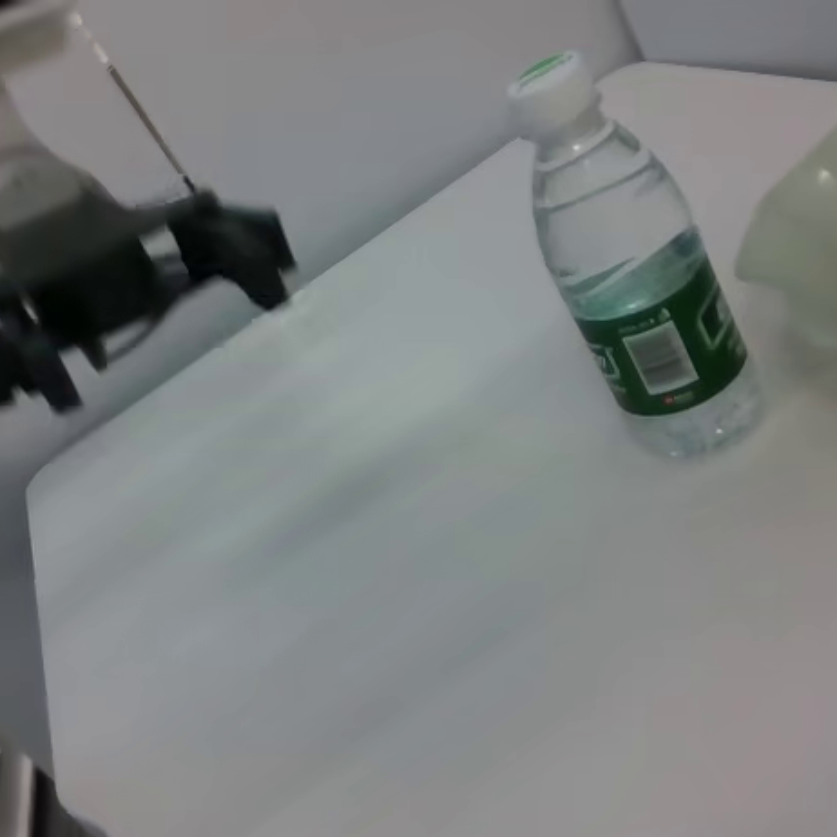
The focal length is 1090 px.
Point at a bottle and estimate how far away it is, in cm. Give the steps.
Location: (638, 299)
Edges: (533, 68), (722, 447)
Apparent span = √((722 - 533)² + (447 - 68)²) = 424 px
Actual span ≈ 17.9 cm
Distance from the camera = focal length · actual span / apparent span = 1090 · 17.9 / 424 = 46.0 cm
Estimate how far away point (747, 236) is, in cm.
49.5
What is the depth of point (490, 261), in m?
0.74
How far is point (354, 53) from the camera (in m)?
0.83
